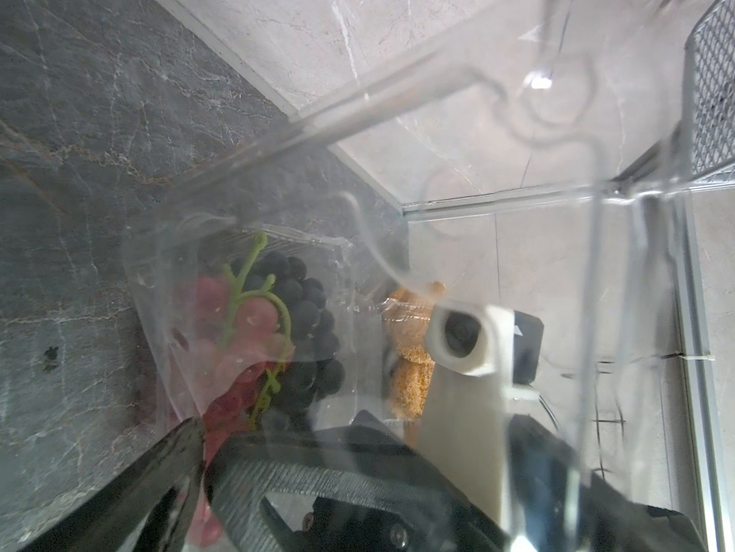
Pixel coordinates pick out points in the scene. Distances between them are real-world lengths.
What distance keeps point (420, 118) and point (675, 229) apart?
50.8 cm

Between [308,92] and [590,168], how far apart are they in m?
0.486

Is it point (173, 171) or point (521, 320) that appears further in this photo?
point (173, 171)

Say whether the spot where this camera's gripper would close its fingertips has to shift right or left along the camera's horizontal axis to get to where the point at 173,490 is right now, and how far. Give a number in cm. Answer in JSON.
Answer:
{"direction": "left", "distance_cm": 4.9}

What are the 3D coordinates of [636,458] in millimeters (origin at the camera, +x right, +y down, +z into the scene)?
(470, 298, 571)

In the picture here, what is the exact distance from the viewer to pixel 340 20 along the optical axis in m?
0.210

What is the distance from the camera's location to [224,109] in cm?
20.0

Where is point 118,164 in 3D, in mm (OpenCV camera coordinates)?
(-118, -49, 139)

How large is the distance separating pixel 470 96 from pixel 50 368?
1.190ft

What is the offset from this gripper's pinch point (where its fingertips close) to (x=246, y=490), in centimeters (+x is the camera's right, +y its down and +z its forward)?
(-3.1, 0.9, -0.9)

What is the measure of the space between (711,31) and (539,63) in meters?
0.102

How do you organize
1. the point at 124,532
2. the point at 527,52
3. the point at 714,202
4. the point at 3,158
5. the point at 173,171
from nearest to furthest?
the point at 124,532
the point at 3,158
the point at 173,171
the point at 527,52
the point at 714,202

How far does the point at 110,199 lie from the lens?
5.36 inches

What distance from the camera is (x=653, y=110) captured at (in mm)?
346

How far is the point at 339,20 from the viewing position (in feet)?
0.690

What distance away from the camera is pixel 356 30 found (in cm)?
21.9

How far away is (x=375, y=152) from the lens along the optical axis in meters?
0.407

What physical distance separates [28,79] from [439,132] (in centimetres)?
36.4

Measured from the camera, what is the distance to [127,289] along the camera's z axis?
0.468 feet

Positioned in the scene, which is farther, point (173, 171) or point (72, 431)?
point (173, 171)

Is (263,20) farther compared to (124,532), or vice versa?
(263,20)

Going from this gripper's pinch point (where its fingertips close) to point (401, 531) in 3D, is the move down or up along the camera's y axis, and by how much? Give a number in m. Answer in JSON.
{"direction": "down", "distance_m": 0.027}

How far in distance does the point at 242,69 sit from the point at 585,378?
27.85 inches

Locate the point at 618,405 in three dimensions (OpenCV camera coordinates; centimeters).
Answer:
(45.1, 21.8, 58.3)

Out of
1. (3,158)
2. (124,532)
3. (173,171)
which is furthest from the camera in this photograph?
(173,171)

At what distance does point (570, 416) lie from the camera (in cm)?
60.8

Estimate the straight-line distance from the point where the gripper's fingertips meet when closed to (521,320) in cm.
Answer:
8.6
